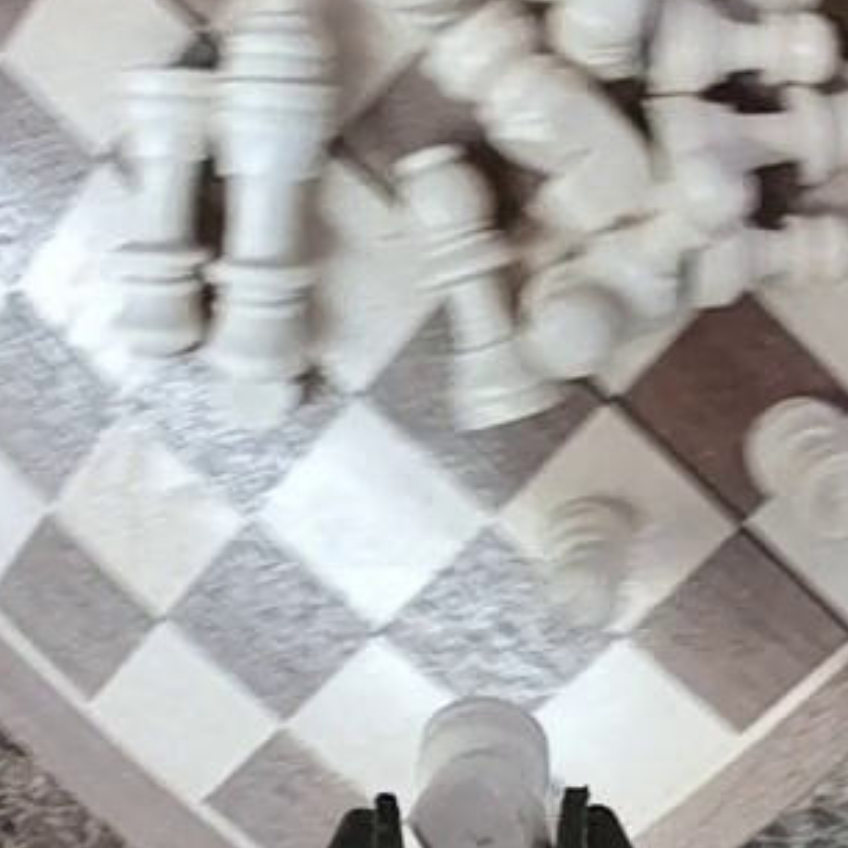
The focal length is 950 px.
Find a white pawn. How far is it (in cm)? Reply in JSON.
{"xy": [805, 458], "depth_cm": 14.6}
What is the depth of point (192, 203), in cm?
14.6
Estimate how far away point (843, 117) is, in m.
0.129
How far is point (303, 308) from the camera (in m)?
0.155
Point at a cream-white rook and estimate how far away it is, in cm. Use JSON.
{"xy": [447, 195], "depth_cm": 13.8}
